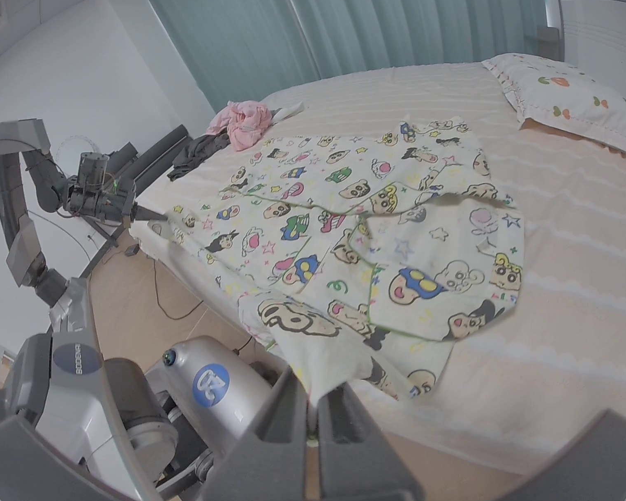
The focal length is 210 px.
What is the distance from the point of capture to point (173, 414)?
387 millimetres

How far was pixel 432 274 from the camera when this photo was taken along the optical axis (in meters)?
0.195

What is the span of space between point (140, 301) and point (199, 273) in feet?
3.754

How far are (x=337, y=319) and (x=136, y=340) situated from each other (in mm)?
1250

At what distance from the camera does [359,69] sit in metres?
1.272

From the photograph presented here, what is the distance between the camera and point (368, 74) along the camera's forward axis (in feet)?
3.179

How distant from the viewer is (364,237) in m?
0.253

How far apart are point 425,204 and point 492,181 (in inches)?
4.66

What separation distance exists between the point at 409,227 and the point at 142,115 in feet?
9.490

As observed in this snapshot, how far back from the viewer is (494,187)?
21.7 centimetres

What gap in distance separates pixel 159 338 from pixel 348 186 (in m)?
1.088

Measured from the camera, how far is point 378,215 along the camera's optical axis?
0.890 feet

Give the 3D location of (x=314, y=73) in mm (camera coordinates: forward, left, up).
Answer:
(1442, -25, 1447)

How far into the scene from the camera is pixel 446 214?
0.759ft

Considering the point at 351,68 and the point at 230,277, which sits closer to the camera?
the point at 230,277

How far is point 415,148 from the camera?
0.339 metres

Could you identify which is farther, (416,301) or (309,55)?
(309,55)

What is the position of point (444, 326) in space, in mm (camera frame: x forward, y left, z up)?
(160, -113, -65)

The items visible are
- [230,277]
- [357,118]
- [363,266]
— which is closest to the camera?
[363,266]

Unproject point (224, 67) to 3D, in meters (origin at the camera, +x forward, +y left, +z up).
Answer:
(1.695, 0.914, 1.921)

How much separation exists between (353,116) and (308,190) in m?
0.358

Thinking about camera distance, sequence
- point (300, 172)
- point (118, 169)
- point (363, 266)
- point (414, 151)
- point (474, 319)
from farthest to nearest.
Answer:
point (118, 169), point (300, 172), point (414, 151), point (363, 266), point (474, 319)

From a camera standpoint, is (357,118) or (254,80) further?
(254,80)
